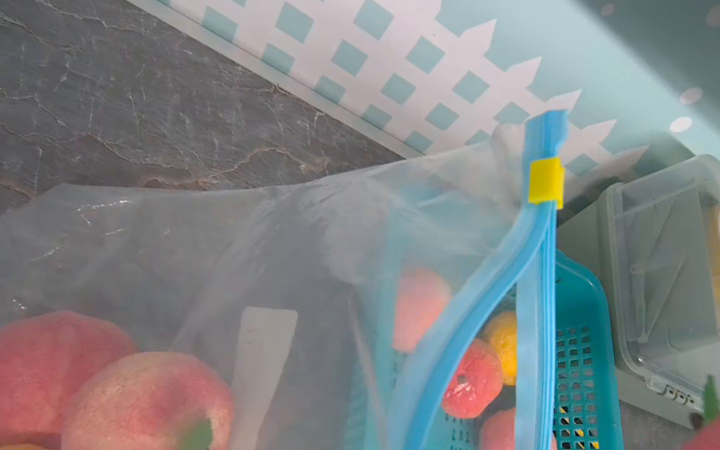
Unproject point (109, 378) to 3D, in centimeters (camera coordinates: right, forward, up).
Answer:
(-14.9, 27.7, -8.8)

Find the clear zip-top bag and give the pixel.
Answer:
[171, 244]

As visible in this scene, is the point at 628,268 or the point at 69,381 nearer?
the point at 69,381

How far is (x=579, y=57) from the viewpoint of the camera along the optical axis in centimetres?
44.1

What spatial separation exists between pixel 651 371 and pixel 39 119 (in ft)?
1.863

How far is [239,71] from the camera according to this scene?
457 mm

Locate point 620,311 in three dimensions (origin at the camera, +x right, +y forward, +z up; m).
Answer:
(0.273, 0.439, -0.084)

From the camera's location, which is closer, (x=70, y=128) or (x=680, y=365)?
(x=70, y=128)

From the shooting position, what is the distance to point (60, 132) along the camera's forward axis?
35.9 cm

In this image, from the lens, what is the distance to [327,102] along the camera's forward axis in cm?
52.8

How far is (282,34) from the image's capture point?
47.4 centimetres

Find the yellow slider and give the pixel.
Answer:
[545, 179]

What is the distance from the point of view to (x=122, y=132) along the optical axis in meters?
0.381

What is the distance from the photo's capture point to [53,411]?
0.265 metres

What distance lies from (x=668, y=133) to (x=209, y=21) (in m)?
0.506

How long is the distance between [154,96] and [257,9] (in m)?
0.129

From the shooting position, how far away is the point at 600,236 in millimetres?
504

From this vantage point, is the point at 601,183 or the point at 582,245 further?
the point at 601,183

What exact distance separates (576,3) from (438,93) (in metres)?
0.153
